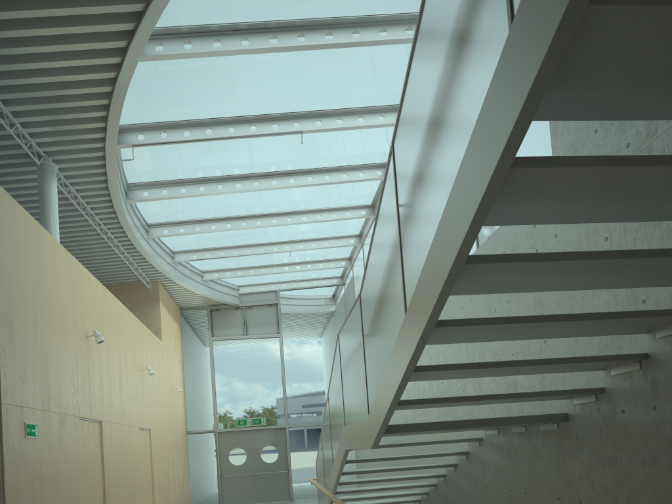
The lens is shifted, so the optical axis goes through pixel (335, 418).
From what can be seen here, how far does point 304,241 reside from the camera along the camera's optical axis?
42.1 feet

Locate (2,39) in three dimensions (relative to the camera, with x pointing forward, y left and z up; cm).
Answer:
(503, 300, 342)

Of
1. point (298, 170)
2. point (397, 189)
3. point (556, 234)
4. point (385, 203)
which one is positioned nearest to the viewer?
point (397, 189)

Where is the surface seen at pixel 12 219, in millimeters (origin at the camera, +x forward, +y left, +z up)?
(5437, 3159, 1944)

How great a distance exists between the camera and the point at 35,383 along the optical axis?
5718 mm

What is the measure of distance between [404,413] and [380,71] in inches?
203

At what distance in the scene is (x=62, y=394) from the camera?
254 inches

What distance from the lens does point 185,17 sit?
18.4ft

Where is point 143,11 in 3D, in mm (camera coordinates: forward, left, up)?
(4961, 1714, 3625)

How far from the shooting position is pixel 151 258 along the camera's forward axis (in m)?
11.1

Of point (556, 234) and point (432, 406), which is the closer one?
point (432, 406)

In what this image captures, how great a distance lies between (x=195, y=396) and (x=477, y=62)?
14.5 metres

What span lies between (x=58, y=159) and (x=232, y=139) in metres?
2.23

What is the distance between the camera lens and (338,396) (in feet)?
20.9

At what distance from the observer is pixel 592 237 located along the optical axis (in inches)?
154

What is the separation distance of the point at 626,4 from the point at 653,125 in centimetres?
230

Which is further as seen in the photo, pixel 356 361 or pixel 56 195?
pixel 56 195

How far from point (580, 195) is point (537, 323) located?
847 mm

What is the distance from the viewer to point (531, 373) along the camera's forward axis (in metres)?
3.77

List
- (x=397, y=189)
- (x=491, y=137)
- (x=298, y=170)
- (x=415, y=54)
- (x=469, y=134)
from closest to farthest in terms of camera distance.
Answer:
(x=491, y=137) < (x=469, y=134) < (x=415, y=54) < (x=397, y=189) < (x=298, y=170)

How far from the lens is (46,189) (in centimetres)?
685

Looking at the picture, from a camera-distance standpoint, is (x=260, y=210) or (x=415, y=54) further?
(x=260, y=210)

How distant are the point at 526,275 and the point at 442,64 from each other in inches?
36.8
